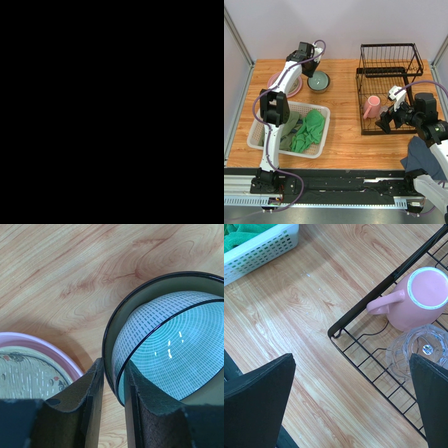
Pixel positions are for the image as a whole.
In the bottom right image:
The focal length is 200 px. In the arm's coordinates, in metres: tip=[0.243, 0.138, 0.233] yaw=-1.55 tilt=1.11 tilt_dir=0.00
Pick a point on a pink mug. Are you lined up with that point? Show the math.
Pink mug: at (423, 298)
Where the gripper would land, going straight down: (349, 371)
Error right in the image: about 0.092 m
Error up in the image: about 0.085 m
Image right, in the arm's axes = (cos(yaw), sin(yaw)) = (cos(-1.55), sin(-1.55)) = (0.021, -1.000)
Image up, in the arm's axes = (-sin(yaw), cos(yaw)) = (1.000, 0.021)
Move = error right * image right + error up * image up = 0.092 * (0.021, -1.000) + 0.085 * (1.000, 0.021) = (0.087, -0.090) m
Goal = tip + move = (0.243, 0.138) + (0.087, -0.090) = (0.330, 0.048) m
Distance to move = sqrt(0.087^2 + (-0.090)^2) = 0.125 m
Lined up (within 0.02 m)? 0.125 >= 0.02, so no
